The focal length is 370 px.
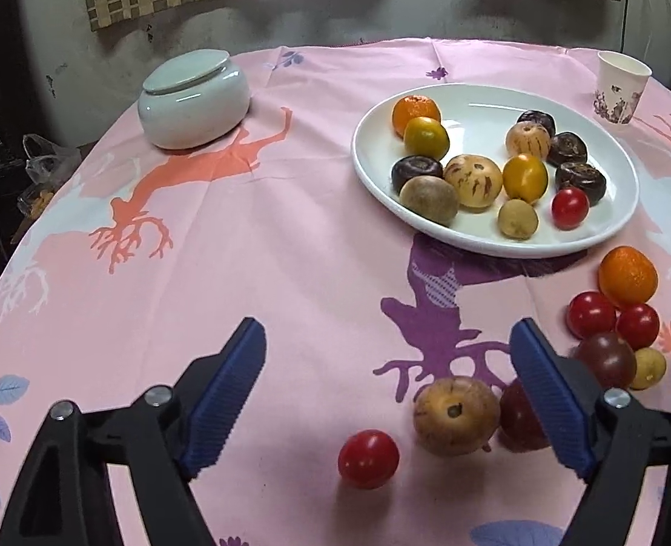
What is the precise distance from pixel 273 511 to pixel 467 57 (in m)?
0.570

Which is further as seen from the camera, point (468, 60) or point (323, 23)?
point (323, 23)

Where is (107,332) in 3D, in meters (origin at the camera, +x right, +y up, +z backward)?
(-0.166, -0.048, -0.231)

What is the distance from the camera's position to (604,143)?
274 mm

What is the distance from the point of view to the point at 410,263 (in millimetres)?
246

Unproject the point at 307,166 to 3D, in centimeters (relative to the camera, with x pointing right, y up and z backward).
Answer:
(-2.7, 9.6, -32.7)

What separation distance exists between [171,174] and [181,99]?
7.9 cm

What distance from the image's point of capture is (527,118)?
312 millimetres

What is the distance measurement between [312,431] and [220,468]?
0.055 m

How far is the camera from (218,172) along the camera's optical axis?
337 mm

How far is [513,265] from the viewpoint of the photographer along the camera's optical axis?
0.235 m

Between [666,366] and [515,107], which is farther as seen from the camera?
[515,107]

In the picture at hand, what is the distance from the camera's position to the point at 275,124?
383 millimetres

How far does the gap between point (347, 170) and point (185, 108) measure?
18.9 cm

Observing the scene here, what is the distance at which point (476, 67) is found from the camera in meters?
0.430

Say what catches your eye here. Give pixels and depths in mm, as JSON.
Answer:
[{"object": "table", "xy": [278, 261], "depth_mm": 261}, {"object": "dark red fruit", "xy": [519, 418], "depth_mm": 149}, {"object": "tan fruit", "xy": [455, 416], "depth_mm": 154}, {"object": "plate", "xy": [483, 103], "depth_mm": 348}, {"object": "red tomato", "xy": [367, 459], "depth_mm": 152}]

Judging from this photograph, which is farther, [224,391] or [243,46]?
[243,46]

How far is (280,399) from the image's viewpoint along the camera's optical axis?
0.199 metres
